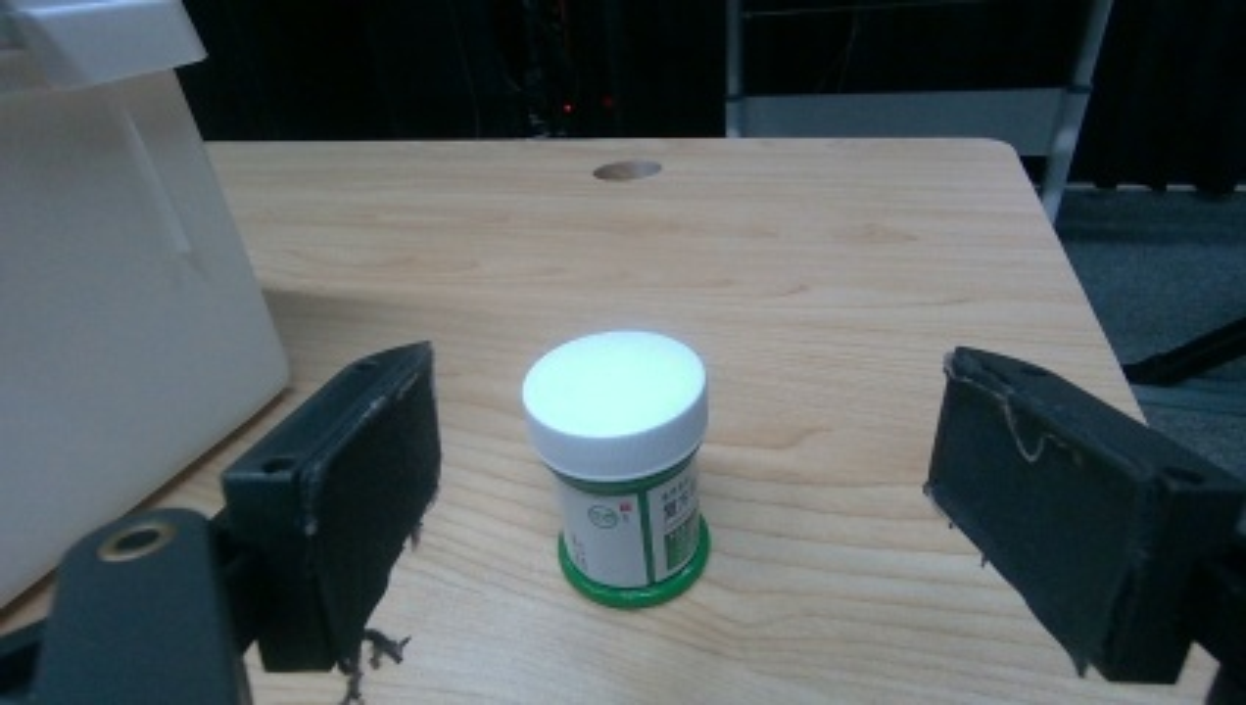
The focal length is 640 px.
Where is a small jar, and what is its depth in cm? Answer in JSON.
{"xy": [615, 406], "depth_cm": 13.5}
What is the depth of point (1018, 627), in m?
0.140
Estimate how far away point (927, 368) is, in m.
0.225
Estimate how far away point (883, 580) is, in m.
0.154
